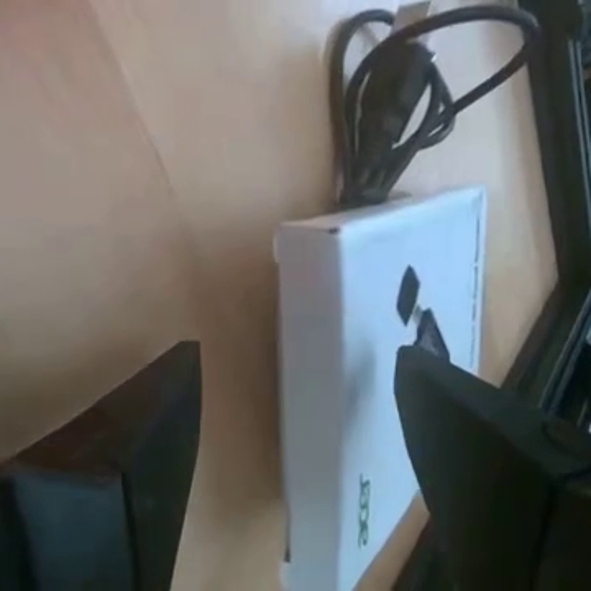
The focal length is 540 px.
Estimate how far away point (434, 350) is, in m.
0.16
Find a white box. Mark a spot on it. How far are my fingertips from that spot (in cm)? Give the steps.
Where the fingertips would meet: at (303, 387), depth ≈ 10.9 cm
White box: at (348, 253), depth ≈ 11.2 cm
Ahead = object depth − fingertip depth = 11.2 − 10.9 = 0.3 cm
Right of the fingertips ≈ 1.0 cm
Down from the fingertips ≈ -2.7 cm
Total distance = √(ahead² + right² + down²) = √(0.3² + 1.0² + (-2.7)²) = 2.9 cm
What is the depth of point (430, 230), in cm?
15.0
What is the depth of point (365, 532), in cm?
13.1
